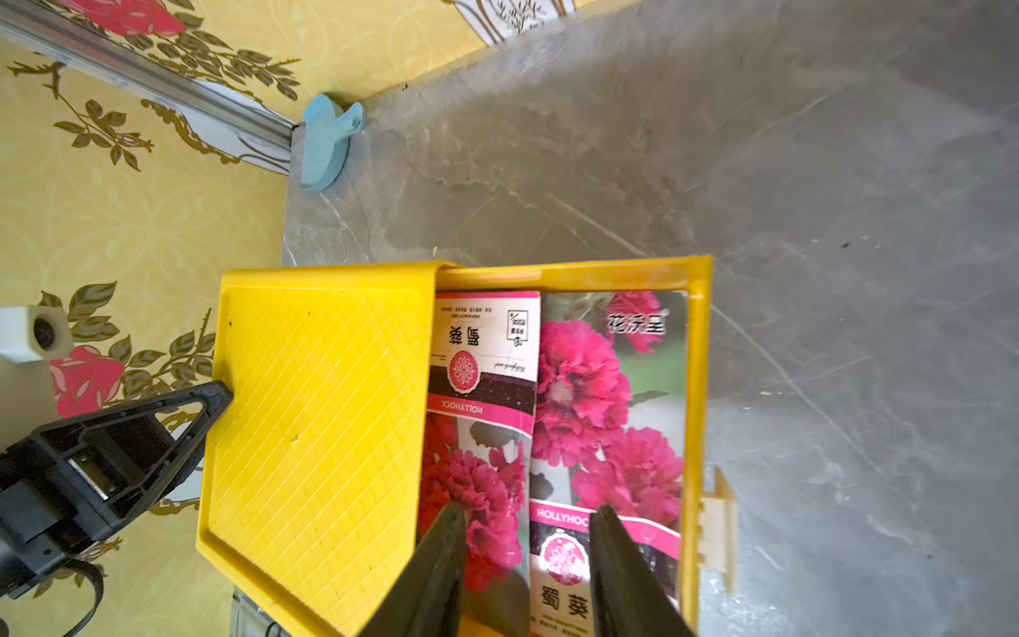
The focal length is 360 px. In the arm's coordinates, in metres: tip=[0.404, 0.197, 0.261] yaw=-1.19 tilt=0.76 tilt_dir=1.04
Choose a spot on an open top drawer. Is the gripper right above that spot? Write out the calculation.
Open top drawer: pixel (698, 387)
Where the gripper would land: (616, 450)
Offset right in the image ≈ 0.038 m
Offset up in the image ≈ 0.031 m
Image right, in the arm's axes = (cos(yaw), sin(yaw)) = (cos(-1.19), sin(-1.19)) = (0.372, -0.928)
Image up, in the arm's axes = (-sin(yaw), cos(yaw)) = (0.928, 0.372)
Move = offset right × image right + offset up × image up = 0.038 × (0.372, -0.928) + 0.031 × (0.928, 0.372) = (0.043, -0.024) m
Goal = tip + move = (0.404, 0.197) + (0.043, -0.024) = (0.447, 0.173) m
Distance to move = √(0.043² + (-0.024)²) = 0.049 m
Lined up (within 0.02 m)? 0.049 ≥ 0.02, so no
